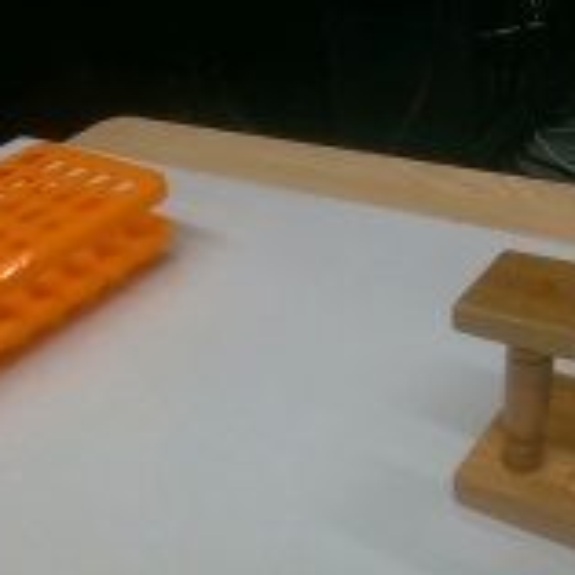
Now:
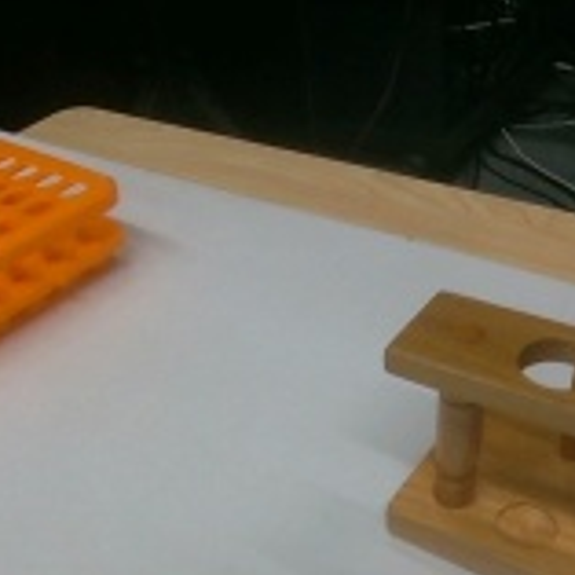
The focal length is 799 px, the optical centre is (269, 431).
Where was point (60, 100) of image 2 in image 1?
[98, 113]
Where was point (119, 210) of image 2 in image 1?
[166, 206]
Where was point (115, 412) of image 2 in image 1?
[172, 397]
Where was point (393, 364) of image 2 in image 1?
[461, 320]
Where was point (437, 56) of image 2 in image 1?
[467, 62]
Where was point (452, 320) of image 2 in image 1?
[519, 276]
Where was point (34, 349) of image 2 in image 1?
[89, 342]
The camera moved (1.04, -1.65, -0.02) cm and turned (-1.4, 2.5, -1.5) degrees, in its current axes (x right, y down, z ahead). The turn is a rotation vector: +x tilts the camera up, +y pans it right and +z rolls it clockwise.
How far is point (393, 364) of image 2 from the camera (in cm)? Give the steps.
Match in image 1: (461, 320)
Lens distortion: small
Corrected for the turn = (461, 320) rotated by (1.4, -2.5, 1.5) degrees = (428, 306)
Parallax in y = 306 - 364 = -58 px
Pixels from centre = 306 - 431 = -125 px
Depth = (focal length * move down - pixels from centre * move ahead) / parallax = (799 * (-1.65) - (-125) * (-0.02)) / (-58) = (-1318.35 - 2.5) / (-58) = -1320.85 / (-58) = 22.8 cm
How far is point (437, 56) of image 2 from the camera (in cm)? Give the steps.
Match in image 1: (467, 62)
Lens distortion: small
Corrected for the turn = (467, 62) rotated by (1.4, -2.5, 1.5) degrees = (442, 47)
Parallax in y = 47 - 56 = -9 px, too small to triangulate
Estimated depth ≈ 156.3 cm
